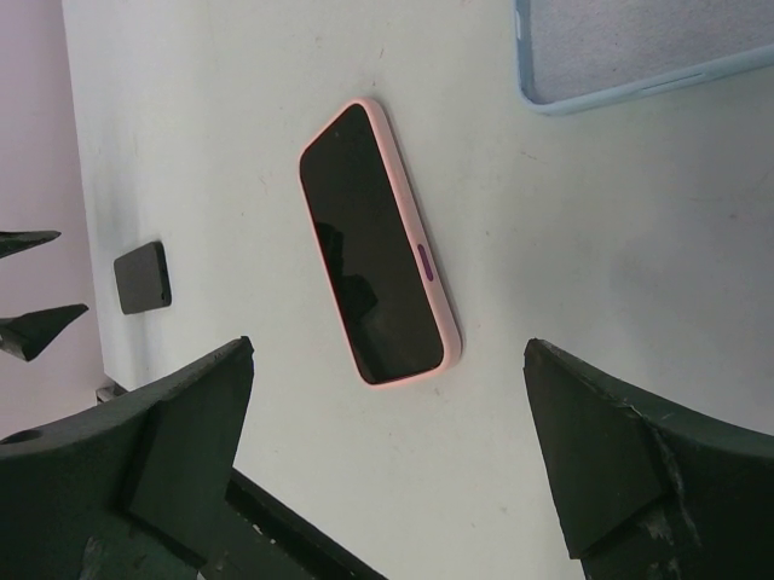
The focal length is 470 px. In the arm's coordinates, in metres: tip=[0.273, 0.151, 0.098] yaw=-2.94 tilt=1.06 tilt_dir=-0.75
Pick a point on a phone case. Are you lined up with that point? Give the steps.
Phone case: pixel (404, 198)
Going straight down, the gripper lands at: (523, 317)
Gap right in the image ≈ -0.060 m
Gap up in the image ≈ 0.054 m
Image right, in the arm's axes = (cos(yaw), sin(yaw)) = (cos(-2.94), sin(-2.94)) = (-0.980, -0.200)
Image up, in the arm's axes = (-sin(yaw), cos(yaw)) = (0.200, -0.980)
Move = gap right * image right + gap up * image up = -0.060 * (-0.980, -0.200) + 0.054 * (0.200, -0.980) = (0.070, -0.041) m
Target = tip + move = (0.273, 0.151) + (0.070, -0.041) = (0.343, 0.110) m
Distance to move = sqrt(0.070^2 + (-0.041)^2) = 0.081 m
Lined up (within 0.02 m)? 0.081 >= 0.02, so no
